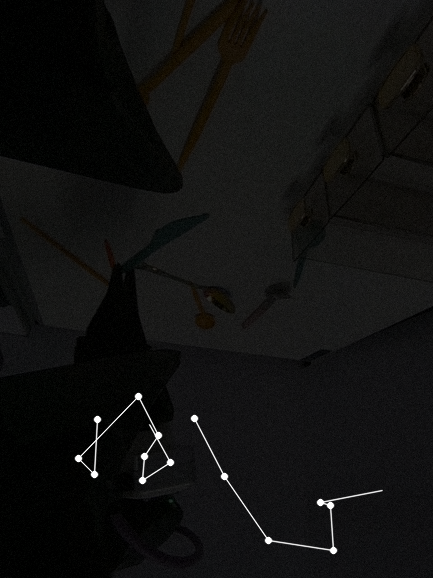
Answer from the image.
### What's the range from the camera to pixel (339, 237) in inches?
Approx. 17.1 inches

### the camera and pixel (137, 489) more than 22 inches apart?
Nope

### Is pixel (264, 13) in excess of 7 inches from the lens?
Yep

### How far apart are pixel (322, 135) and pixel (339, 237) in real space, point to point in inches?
Approx. 5.8 inches

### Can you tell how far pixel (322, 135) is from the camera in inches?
Approx. 12.8 inches

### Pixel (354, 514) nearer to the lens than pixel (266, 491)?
Yep

